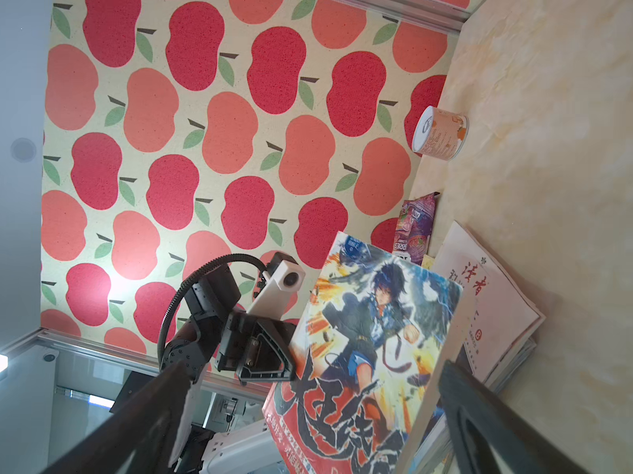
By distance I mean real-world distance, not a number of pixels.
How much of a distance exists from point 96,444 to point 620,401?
0.271 metres

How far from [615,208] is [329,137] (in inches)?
21.45

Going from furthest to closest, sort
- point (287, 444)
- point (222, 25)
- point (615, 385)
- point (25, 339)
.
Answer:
1. point (25, 339)
2. point (222, 25)
3. point (287, 444)
4. point (615, 385)

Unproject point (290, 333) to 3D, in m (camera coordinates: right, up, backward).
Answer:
(-0.029, -0.099, -0.293)

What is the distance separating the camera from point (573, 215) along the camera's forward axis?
23.1cm

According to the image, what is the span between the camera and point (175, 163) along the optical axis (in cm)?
68.1

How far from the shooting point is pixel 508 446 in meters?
0.063

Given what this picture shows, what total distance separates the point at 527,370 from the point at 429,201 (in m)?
0.293

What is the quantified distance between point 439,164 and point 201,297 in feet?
1.529

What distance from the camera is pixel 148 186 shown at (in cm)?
69.6

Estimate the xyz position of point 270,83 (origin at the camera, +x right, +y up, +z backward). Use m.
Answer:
(-0.112, 0.352, -0.642)

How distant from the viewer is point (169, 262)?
0.745m

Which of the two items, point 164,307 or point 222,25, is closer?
point 222,25

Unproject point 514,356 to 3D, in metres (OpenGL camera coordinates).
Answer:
(0.175, -0.099, -0.243)

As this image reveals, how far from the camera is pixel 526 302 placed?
236 millimetres

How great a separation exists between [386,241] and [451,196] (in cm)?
28.8

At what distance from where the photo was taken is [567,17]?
0.287m

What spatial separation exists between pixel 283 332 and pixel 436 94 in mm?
637

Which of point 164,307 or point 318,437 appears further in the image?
point 164,307

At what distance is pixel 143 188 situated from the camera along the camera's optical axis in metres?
0.697

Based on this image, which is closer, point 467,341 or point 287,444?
point 287,444

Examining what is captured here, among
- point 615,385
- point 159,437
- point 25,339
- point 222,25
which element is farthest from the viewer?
point 25,339

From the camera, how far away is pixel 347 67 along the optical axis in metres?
0.635
